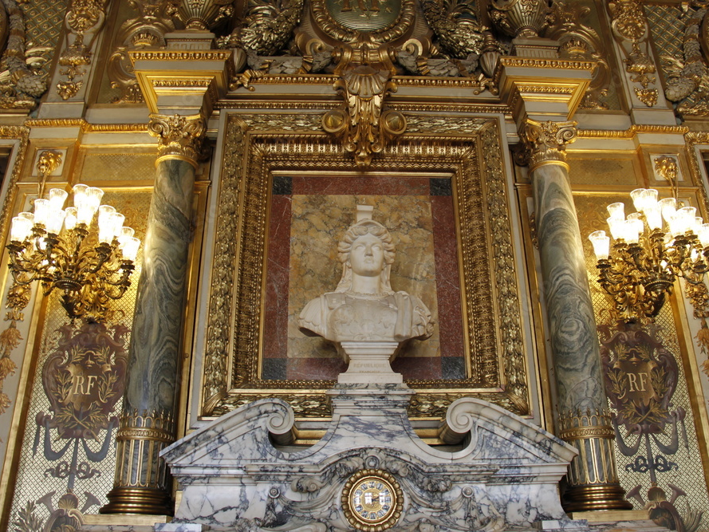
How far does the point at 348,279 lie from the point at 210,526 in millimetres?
2128

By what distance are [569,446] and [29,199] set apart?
193 inches

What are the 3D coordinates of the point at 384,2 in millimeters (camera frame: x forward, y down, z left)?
(7254, -2595, -299)

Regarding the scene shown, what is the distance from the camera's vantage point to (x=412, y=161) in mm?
6692

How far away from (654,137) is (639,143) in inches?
7.2

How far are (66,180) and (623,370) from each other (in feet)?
16.5

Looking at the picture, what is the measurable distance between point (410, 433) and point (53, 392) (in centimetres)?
290

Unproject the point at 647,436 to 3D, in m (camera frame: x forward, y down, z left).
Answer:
(5.78, 1.35, -2.31)

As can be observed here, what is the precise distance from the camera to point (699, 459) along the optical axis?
5.72 m

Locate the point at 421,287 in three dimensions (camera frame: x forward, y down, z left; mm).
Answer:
(6179, 181, -564)

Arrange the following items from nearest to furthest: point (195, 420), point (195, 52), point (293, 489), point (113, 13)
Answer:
1. point (293, 489)
2. point (195, 420)
3. point (195, 52)
4. point (113, 13)

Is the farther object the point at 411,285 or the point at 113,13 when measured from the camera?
the point at 113,13

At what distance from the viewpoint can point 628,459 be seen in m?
5.70

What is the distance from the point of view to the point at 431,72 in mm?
6946

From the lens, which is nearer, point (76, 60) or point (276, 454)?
point (276, 454)

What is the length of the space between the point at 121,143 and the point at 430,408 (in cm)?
368

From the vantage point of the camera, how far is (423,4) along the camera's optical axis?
741 cm

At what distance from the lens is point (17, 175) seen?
6552 millimetres

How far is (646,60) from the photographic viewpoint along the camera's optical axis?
7419 mm

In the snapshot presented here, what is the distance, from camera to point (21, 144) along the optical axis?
6.72 metres

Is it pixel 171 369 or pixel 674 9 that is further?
pixel 674 9

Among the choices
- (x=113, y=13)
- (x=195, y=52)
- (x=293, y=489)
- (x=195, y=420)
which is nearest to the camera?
(x=293, y=489)

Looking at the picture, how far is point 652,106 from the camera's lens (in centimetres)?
715
